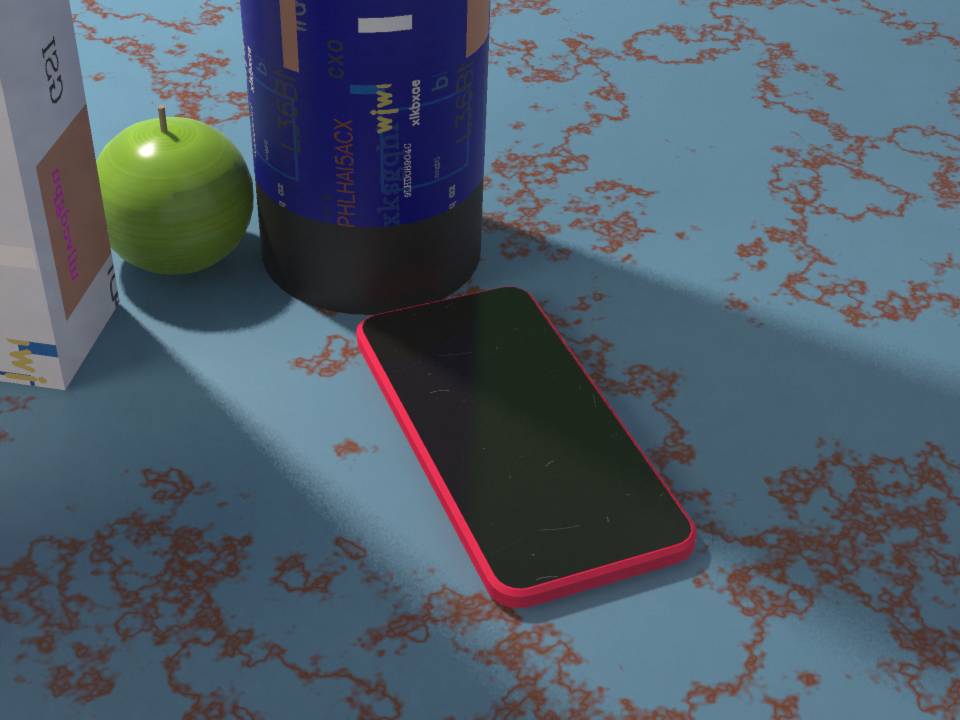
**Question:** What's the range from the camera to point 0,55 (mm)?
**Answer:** 411 millimeters

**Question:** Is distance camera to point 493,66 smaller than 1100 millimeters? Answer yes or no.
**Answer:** yes

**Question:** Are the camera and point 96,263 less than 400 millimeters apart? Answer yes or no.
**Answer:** no

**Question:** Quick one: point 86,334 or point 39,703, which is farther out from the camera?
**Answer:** point 86,334

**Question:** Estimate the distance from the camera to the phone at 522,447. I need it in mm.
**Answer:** 463 millimeters

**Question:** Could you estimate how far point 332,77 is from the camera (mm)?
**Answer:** 467 millimeters

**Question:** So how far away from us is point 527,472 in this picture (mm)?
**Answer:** 454 millimeters

